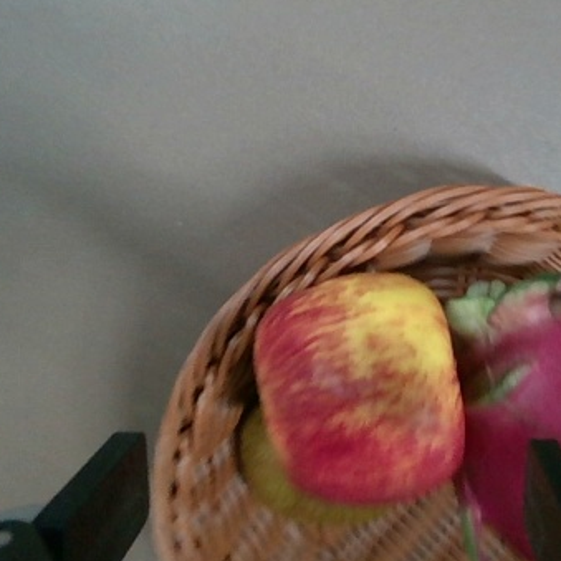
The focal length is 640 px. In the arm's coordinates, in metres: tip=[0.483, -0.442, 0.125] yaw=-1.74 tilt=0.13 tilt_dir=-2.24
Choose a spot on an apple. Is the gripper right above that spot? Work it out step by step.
Apple: at (359, 384)
Spot straight below the gripper: (335, 458)
Error right in the image ≈ 0.007 m
Error up in the image ≈ 0.020 m
Image right, in the arm's axes = (cos(yaw), sin(yaw)) = (cos(-1.74), sin(-1.74)) = (-0.168, -0.986)
Image up, in the arm's axes = (-sin(yaw), cos(yaw)) = (0.986, -0.168)
Move = error right × image right + error up × image up = 0.007 × (-0.168, -0.986) + 0.020 × (0.986, -0.168) = (0.019, -0.010) m
Target = tip + move = (0.483, -0.442) + (0.019, -0.010) = (0.502, -0.452) m
Length of the move = √(0.019² + (-0.010)²) = 0.021 m
Lined up (within 0.02 m)? 0.021 ≥ 0.02, so no
